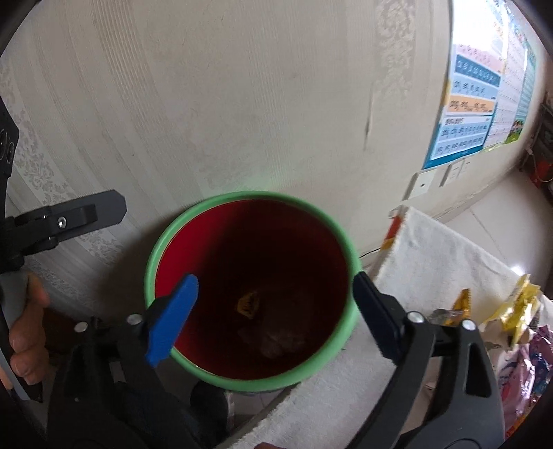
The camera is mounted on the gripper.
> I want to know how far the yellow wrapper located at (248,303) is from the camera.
14.9 in
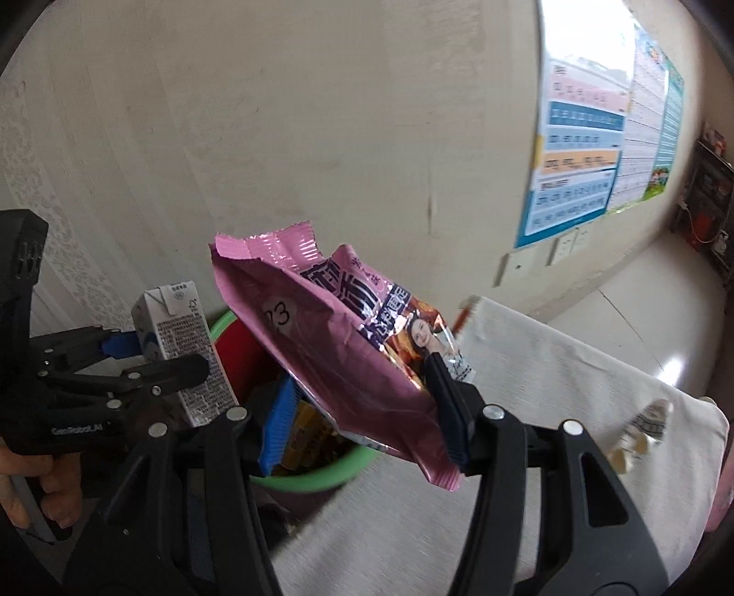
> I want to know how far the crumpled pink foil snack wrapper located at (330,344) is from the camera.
3.8 in
